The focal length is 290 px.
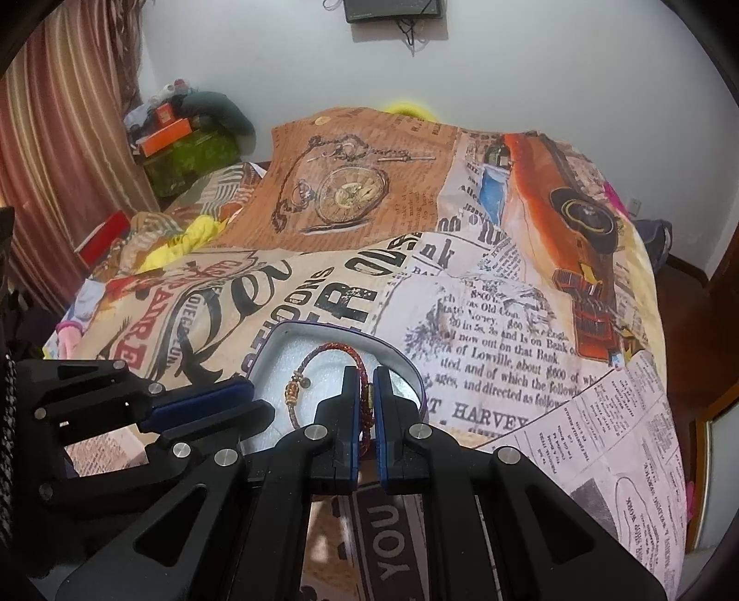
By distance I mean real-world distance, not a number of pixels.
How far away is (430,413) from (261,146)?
1.742m

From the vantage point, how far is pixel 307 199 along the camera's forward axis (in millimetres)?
467

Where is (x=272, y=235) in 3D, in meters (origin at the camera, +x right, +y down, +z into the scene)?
(-0.146, -0.119, 0.459)

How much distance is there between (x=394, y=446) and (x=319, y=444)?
0.069 ft

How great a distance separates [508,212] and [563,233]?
106 mm

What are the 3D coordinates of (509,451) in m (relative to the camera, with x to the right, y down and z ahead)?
(0.042, 0.041, 0.064)

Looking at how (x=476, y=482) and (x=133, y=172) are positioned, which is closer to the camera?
(x=476, y=482)

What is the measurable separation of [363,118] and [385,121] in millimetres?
51

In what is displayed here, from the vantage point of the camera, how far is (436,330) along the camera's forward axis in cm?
19.0

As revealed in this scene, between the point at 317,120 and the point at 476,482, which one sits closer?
the point at 476,482

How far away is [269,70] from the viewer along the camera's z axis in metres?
1.048

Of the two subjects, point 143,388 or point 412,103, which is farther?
point 412,103

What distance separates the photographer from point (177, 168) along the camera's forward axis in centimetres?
116.1

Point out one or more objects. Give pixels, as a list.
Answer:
- red braided bracelet (341, 346)

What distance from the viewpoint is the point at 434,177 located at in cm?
40.6

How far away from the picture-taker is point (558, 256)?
1.156 feet

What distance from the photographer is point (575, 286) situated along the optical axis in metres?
0.318

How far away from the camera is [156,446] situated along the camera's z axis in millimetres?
78
